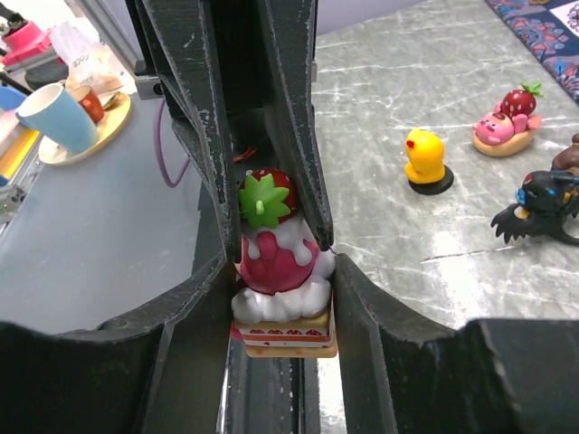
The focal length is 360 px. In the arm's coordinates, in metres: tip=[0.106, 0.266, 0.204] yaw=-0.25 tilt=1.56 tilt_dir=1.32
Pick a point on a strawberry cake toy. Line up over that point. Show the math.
Strawberry cake toy: pixel (280, 263)
Going straight down, the gripper lands at: (283, 259)
Gap right in the picture ~ 0.008 m
Gap up in the picture ~ -0.018 m
Picture right, in the arm's axes = (cos(yaw), sin(yaw)) = (cos(-0.25), sin(-0.25)) = (0.969, -0.247)
Picture up, in the arm's axes = (-sin(yaw), cos(yaw)) = (0.247, 0.969)
Move = gap right * picture right + gap up * picture up = 0.008 * (0.969, -0.247) + (-0.018) * (0.247, 0.969) = (0.003, -0.019) m
Goal = tip + move = (0.106, 0.266) + (0.003, -0.019) = (0.109, 0.247) m
Distance to move = sqrt(0.003**2 + (-0.019)**2) = 0.019 m
Lined up to begin with (within 0.02 m)? 0.019 < 0.02, so yes
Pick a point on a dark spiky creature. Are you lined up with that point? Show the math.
Dark spiky creature: pixel (543, 203)
Going straight down, the gripper lands at: (283, 259)
Gap right in the picture ~ 0.168 m
Gap up in the picture ~ 0.109 m
Picture right, in the arm's axes = (cos(yaw), sin(yaw)) = (cos(-0.25), sin(-0.25)) = (0.969, -0.247)
Picture up, in the arm's axes = (-sin(yaw), cos(yaw)) = (0.247, 0.969)
Move = gap right * picture right + gap up * picture up = 0.168 * (0.969, -0.247) + 0.109 * (0.247, 0.969) = (0.190, 0.064) m
Goal = tip + move = (0.106, 0.266) + (0.190, 0.064) = (0.296, 0.330) m
Distance to move = sqrt(0.190**2 + 0.064**2) = 0.200 m
Lined up (within 0.02 m)? 0.200 >= 0.02, so no
